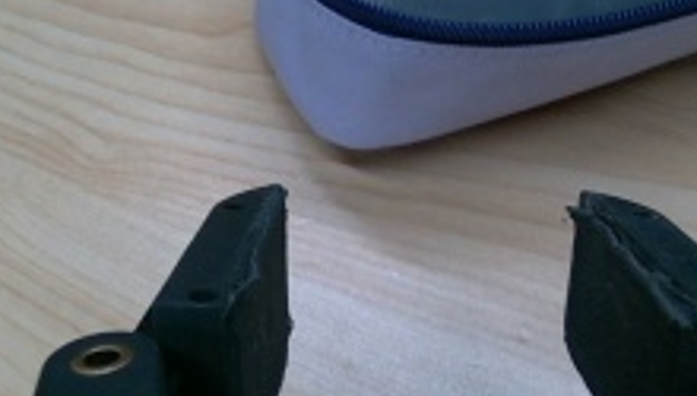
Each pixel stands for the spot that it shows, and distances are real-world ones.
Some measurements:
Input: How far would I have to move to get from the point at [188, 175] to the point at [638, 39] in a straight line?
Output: 12.5 centimetres
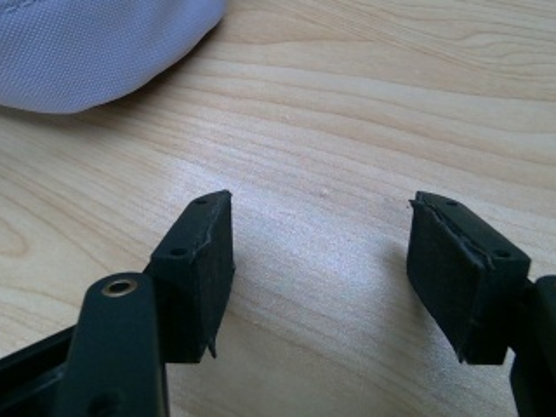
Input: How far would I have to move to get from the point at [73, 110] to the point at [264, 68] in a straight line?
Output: 7.0 centimetres
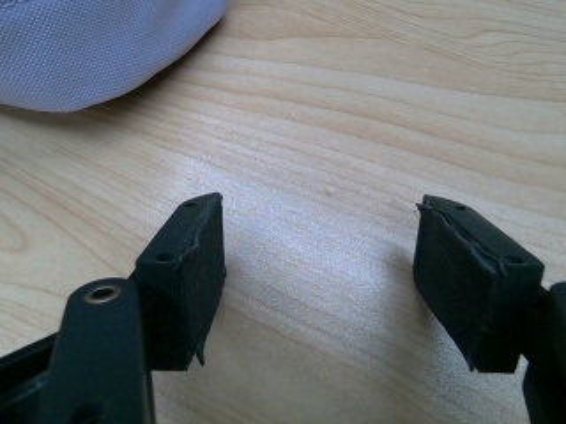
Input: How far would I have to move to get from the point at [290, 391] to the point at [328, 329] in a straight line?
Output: 1.8 centimetres
